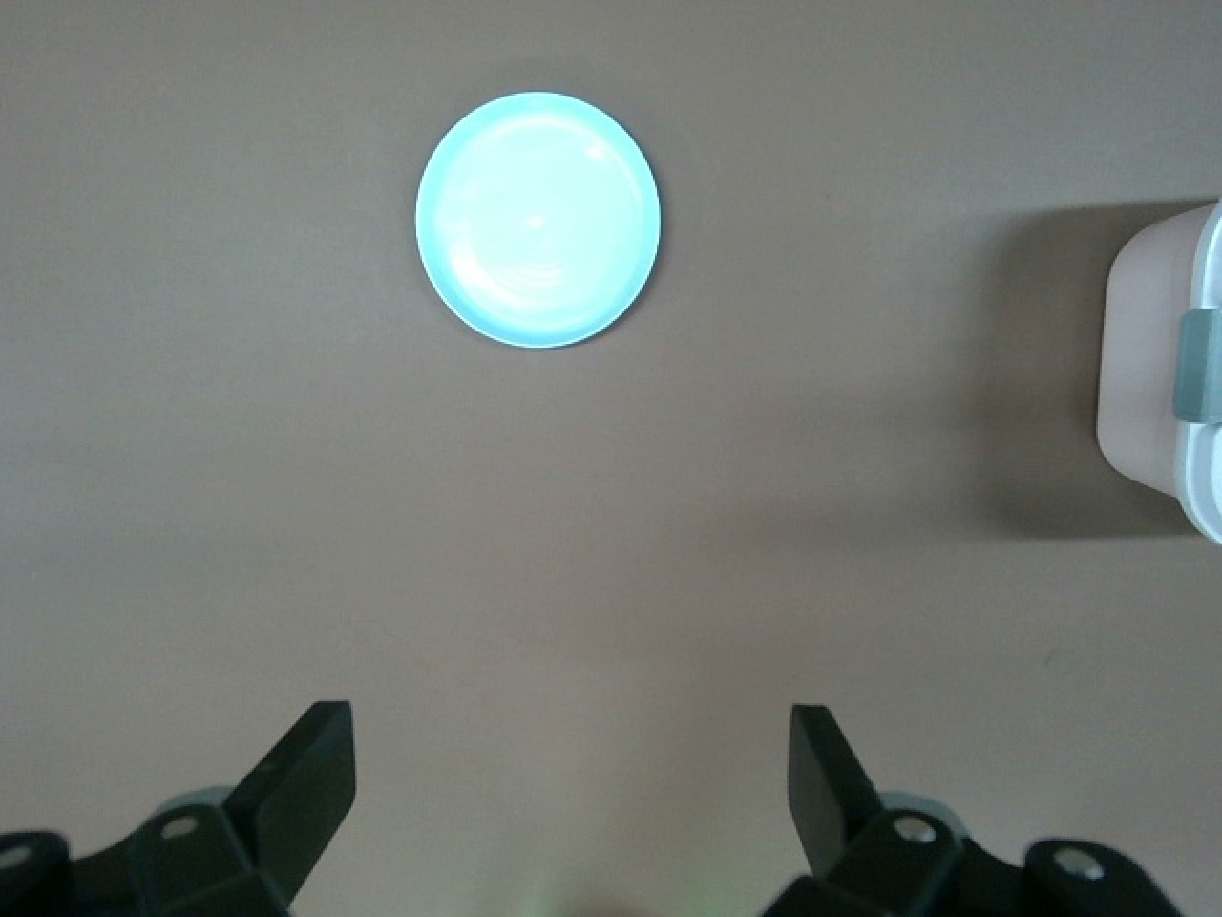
1. closest to cam between the white lidded box at x=1165, y=373 and the light blue plate at x=539, y=218? Answer in JSON.
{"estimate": "white lidded box"}
2. the light blue plate at x=539, y=218 how wide
(in centimetres) Answer in JSON.
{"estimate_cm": 18.7}
